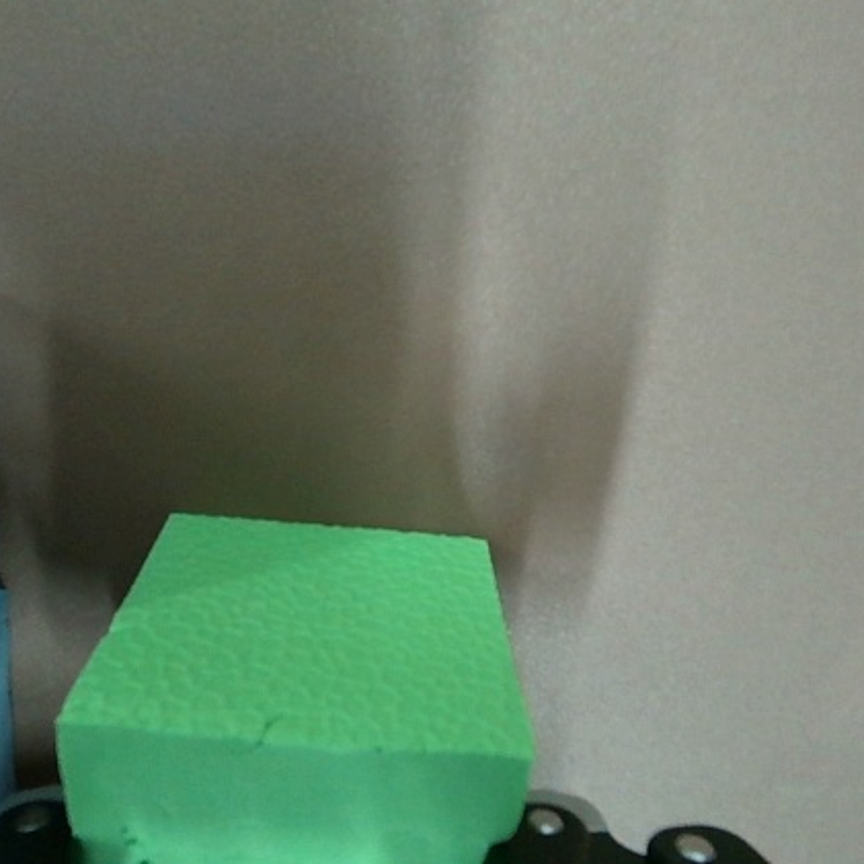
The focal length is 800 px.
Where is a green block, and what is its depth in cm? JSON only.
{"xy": [296, 743], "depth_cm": 9.7}
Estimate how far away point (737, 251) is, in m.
0.132
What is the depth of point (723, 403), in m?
0.142
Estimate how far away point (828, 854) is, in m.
0.182
